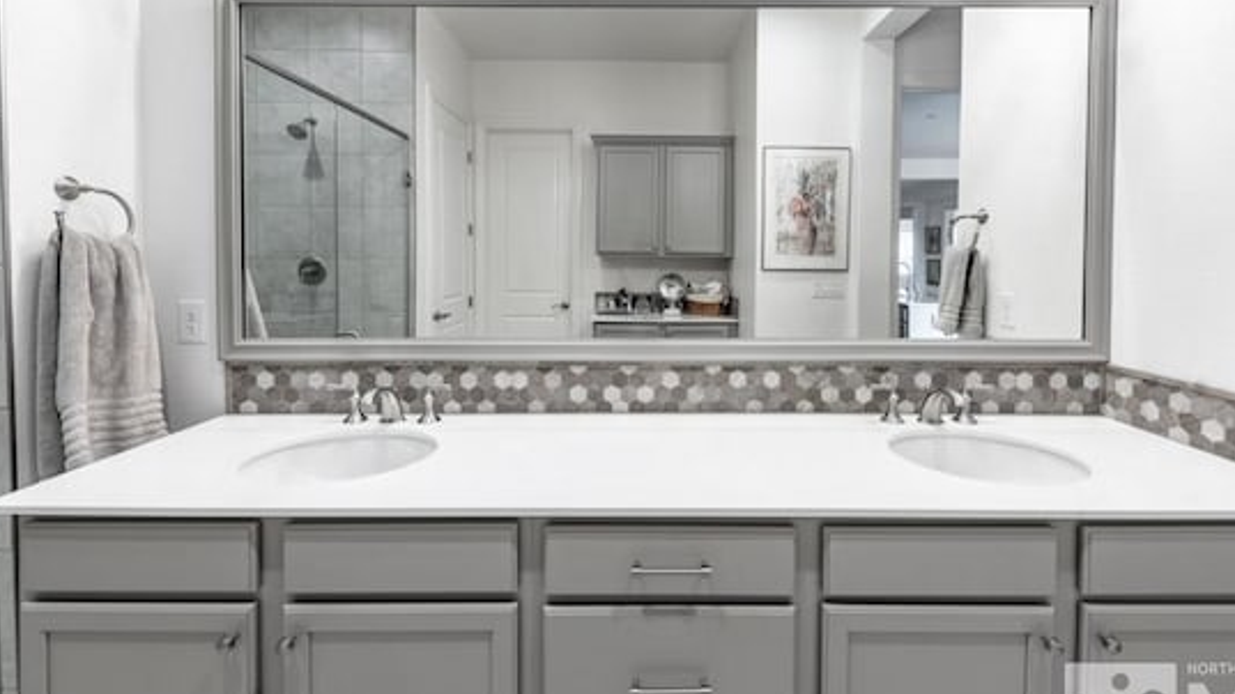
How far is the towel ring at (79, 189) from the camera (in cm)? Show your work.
Endpoints: (53, 182), (136, 219)
Real size ≈ 19.9 cm
Size in the image = sqrt((136 - 53)^2 + (219 - 182)^2) = 91 px
Focal length ≈ 640 px
Distance from the camera = focal length * real size / size in the image = 640 * 19.9 / 91 = 140.0 cm
